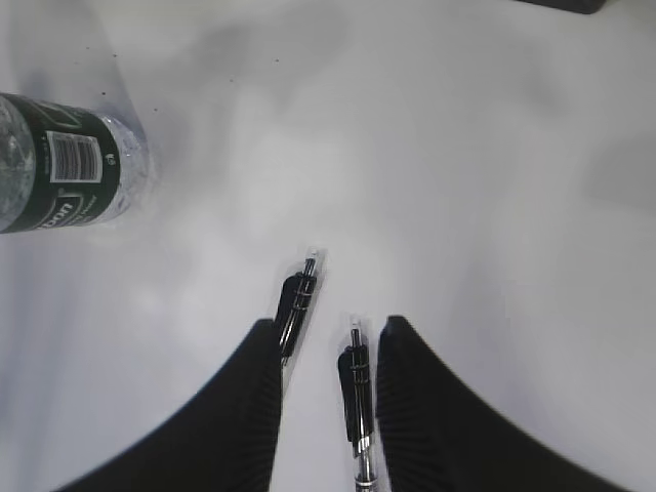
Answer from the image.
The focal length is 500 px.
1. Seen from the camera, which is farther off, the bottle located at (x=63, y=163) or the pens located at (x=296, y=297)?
the pens
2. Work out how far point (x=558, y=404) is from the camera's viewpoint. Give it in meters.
0.237 meters
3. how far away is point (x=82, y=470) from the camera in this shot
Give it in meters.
0.306 meters
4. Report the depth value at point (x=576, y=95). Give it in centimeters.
22.5 centimeters
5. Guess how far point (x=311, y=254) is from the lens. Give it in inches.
10.2 inches
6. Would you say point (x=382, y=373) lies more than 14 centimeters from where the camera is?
nope
